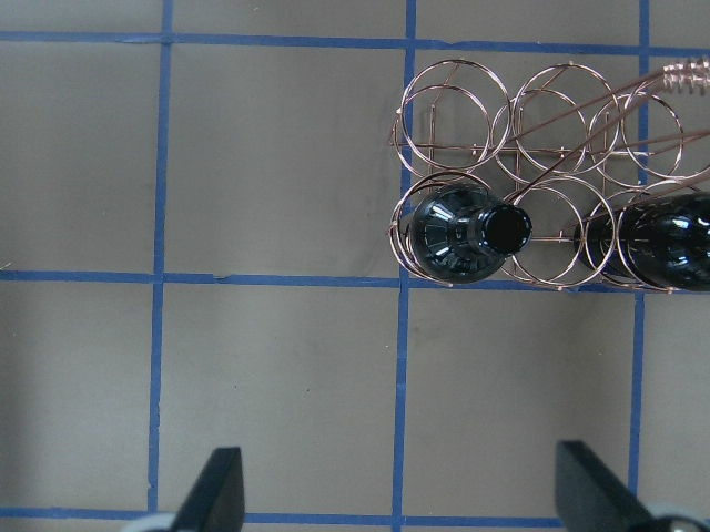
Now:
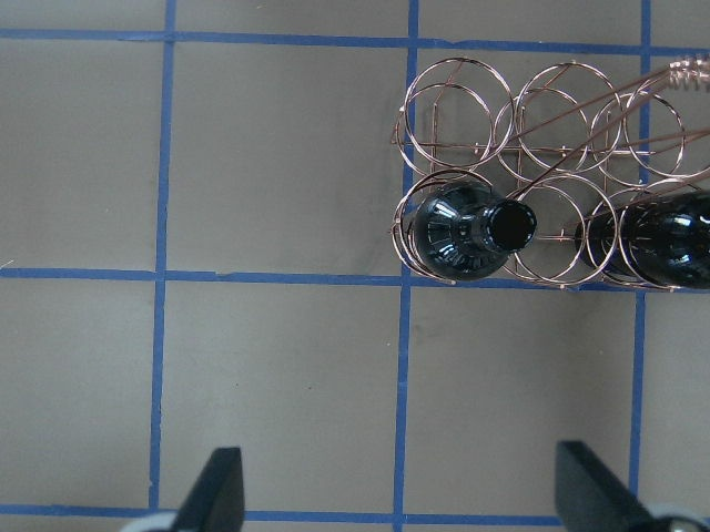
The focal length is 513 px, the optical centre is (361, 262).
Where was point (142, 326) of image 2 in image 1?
[140, 328]
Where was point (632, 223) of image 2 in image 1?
[631, 225]
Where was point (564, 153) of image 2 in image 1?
[562, 154]
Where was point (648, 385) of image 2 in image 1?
[647, 386]
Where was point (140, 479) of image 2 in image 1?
[139, 481]
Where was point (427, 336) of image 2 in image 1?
[426, 338]
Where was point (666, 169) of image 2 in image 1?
[664, 170]
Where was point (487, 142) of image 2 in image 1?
[485, 143]
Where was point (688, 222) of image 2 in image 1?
[686, 224]
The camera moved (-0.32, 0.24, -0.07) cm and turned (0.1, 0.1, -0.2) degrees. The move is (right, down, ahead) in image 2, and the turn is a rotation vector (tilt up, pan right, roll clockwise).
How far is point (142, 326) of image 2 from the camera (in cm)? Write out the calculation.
In image 1: (140, 328)
Lens distortion: small
Without the rotation = (140, 328) rotated by (-0.1, -0.1, 0.2) degrees = (139, 328)
Parallax in x = 139 - 142 = -3 px, too small to triangulate
Estimated depth ≈ 50.8 cm
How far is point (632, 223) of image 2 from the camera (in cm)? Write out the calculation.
In image 1: (631, 225)
Lens distortion: small
Without the rotation = (631, 225) rotated by (-0.1, -0.1, 0.2) degrees = (630, 227)
Parallax in y = 227 - 223 = 4 px, too small to triangulate
Estimated depth ≈ 39.7 cm
